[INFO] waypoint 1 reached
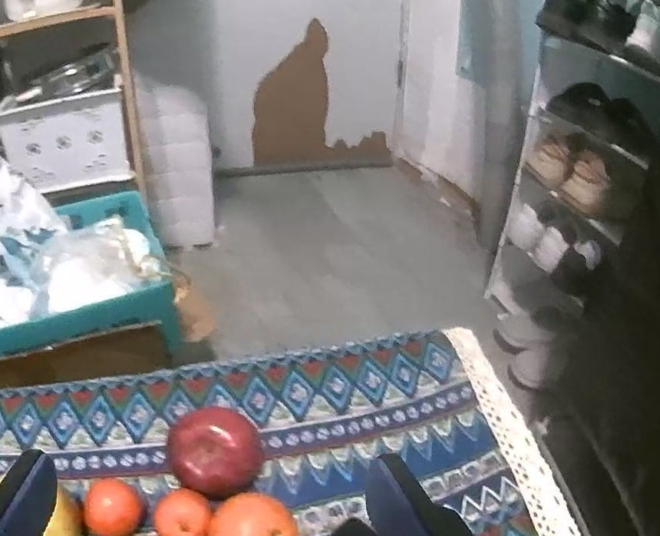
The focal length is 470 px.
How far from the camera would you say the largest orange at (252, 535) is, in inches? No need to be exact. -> 11 inches
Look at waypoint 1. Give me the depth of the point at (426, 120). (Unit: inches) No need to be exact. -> 68 inches
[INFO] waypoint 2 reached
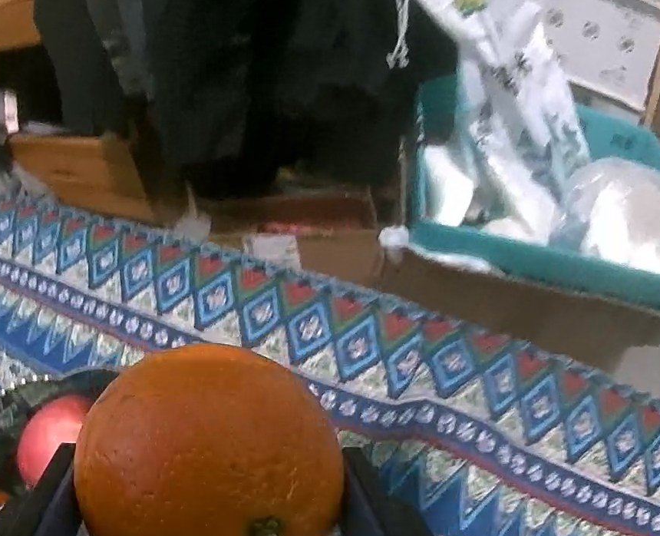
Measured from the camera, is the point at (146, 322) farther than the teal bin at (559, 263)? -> No
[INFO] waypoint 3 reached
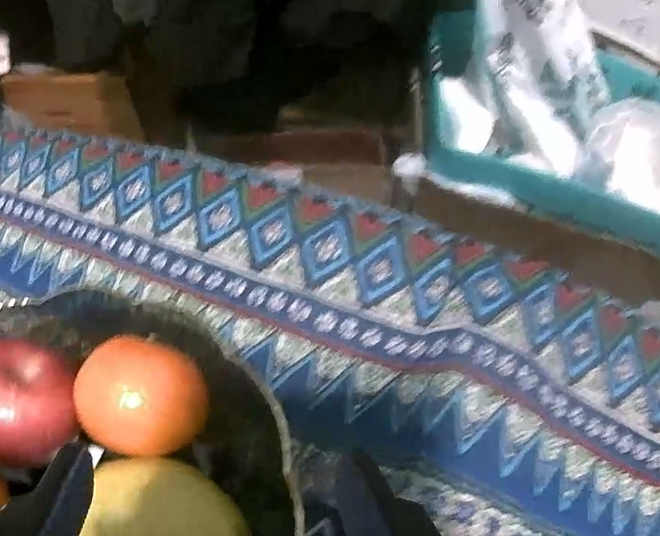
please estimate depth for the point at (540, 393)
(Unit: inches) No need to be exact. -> 9 inches
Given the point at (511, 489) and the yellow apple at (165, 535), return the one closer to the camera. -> The yellow apple at (165, 535)
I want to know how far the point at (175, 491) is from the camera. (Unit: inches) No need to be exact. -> 6 inches
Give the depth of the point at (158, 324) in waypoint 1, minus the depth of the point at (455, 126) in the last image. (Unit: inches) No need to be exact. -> 5 inches
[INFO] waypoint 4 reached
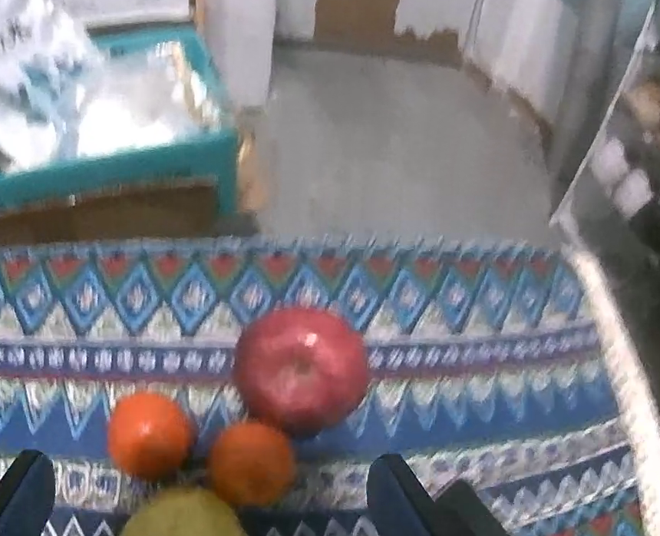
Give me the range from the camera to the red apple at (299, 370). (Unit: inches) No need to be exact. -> 9 inches
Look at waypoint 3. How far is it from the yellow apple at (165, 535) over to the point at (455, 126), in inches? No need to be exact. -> 17 inches
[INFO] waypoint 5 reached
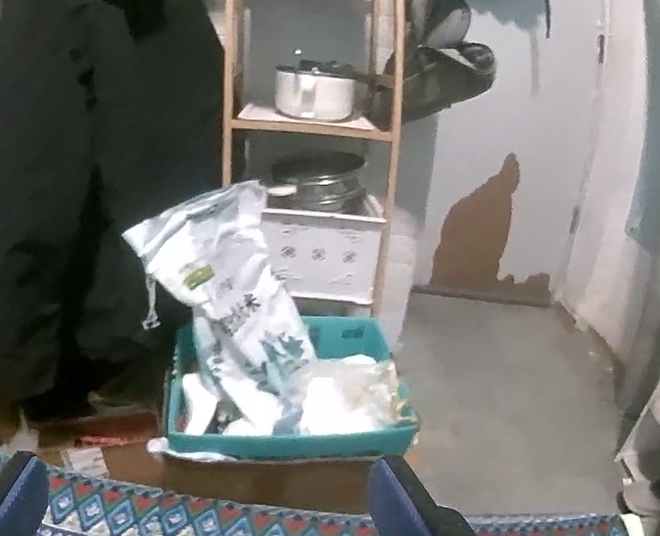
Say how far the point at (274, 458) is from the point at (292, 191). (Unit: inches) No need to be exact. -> 20 inches
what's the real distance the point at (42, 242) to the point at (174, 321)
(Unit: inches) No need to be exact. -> 10 inches
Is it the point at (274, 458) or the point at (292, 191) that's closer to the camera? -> The point at (274, 458)
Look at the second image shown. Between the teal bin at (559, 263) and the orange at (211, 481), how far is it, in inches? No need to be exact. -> 16 inches
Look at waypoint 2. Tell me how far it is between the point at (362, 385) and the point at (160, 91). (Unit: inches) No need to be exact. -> 15 inches
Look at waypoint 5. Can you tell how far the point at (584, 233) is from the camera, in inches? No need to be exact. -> 67 inches
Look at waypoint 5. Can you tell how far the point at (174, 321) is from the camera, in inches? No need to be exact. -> 28 inches
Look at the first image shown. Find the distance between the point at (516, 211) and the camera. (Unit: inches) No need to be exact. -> 42 inches
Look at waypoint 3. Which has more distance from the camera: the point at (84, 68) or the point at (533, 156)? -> The point at (84, 68)
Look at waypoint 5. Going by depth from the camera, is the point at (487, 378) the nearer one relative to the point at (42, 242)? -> No
